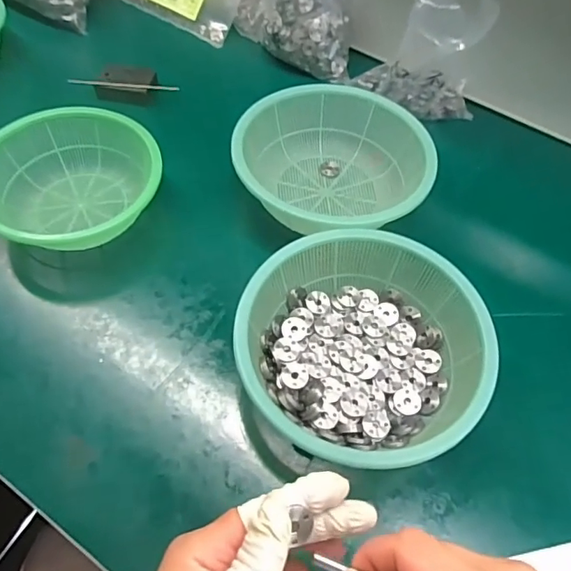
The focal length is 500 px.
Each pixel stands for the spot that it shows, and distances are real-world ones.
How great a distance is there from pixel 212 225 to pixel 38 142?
18.9cm

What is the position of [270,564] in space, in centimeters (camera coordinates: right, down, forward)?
(-0.7, 12.6, 22.6)

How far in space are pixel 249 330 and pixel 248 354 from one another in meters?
0.024

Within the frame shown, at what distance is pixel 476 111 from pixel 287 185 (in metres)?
0.265

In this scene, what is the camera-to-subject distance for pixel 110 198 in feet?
1.645

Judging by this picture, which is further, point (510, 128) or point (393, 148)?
point (510, 128)

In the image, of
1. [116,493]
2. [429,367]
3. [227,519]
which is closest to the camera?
[227,519]

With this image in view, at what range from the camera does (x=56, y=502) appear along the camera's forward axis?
34.8cm

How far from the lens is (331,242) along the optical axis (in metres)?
0.423

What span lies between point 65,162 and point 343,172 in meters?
0.290

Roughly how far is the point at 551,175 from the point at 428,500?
1.330 feet

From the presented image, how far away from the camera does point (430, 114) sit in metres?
0.590

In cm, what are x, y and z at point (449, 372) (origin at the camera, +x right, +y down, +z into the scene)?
(13.1, 6.9, 40.0)

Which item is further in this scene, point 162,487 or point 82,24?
point 82,24

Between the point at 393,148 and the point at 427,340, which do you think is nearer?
the point at 427,340

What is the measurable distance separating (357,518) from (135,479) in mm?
183

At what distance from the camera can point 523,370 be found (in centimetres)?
43.1

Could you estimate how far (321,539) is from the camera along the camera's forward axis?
259 mm

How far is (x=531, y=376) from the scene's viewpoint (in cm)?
43.1

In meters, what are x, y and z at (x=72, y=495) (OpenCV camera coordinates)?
(-0.150, 0.147, 0.352)

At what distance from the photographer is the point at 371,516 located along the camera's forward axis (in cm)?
25.9

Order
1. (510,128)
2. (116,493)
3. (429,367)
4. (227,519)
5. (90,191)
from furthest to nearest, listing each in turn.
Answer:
(510,128) → (90,191) → (429,367) → (116,493) → (227,519)

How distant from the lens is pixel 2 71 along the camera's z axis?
2.015 ft
